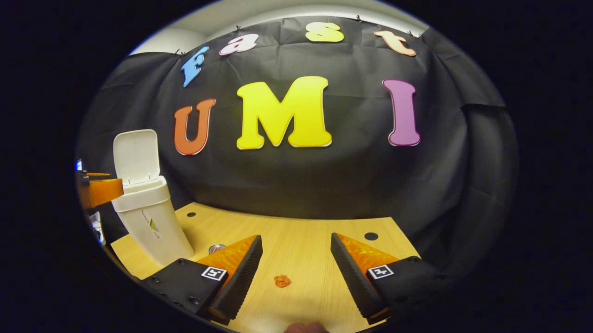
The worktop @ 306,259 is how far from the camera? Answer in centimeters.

Its depth is about 37.5 centimeters.

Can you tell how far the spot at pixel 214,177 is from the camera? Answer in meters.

Approximately 0.585 meters.

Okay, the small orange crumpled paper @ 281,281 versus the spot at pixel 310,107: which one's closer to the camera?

The small orange crumpled paper @ 281,281 sits closer.

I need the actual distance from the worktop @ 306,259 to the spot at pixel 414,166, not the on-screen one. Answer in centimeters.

Roughly 54.6 centimeters in a straight line.

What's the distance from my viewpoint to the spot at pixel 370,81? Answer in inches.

It's about 15.9 inches away.

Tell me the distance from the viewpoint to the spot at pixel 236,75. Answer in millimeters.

It's 484 millimeters away.

